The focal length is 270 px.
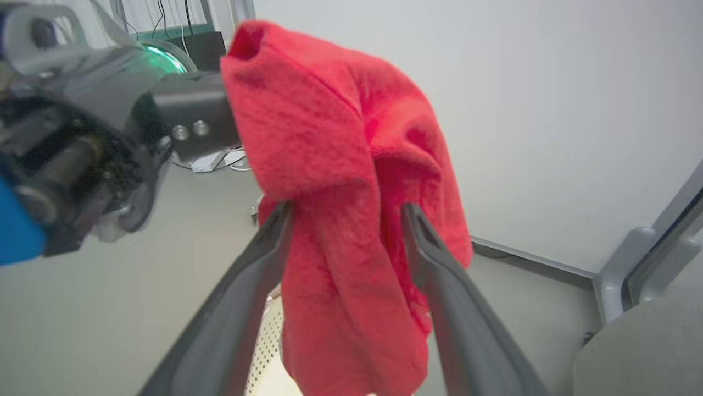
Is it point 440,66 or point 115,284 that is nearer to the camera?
point 440,66

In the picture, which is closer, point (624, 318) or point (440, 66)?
point (624, 318)

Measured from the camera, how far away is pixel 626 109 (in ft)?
1.435

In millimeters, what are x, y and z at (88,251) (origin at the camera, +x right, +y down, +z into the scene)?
(-843, 178, 836)

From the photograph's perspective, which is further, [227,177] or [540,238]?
[227,177]

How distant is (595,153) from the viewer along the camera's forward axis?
49.6 centimetres

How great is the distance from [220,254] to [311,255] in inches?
31.69

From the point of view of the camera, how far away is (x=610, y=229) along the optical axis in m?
0.554

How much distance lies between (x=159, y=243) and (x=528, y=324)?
1074 millimetres

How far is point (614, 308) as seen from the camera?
563 millimetres

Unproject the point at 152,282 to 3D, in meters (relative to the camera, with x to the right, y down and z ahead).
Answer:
(-0.549, 0.242, 0.736)

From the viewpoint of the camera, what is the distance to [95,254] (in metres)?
0.823

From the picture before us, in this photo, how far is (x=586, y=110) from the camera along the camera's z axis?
1.541 feet

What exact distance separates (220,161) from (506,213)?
3.880 feet

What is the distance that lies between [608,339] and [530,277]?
0.369 m

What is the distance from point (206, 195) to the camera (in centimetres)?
105.7

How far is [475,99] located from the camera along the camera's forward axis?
55.2 centimetres

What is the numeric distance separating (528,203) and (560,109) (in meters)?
0.221

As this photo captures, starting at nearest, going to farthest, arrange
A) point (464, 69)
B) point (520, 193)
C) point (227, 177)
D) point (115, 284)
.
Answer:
point (464, 69) < point (520, 193) < point (115, 284) < point (227, 177)

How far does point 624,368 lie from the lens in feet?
1.009

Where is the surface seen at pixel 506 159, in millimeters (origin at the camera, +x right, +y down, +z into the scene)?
(347, -81, 585)

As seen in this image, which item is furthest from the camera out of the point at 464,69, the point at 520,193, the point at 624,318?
the point at 520,193

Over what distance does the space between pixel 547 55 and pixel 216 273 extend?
0.911m
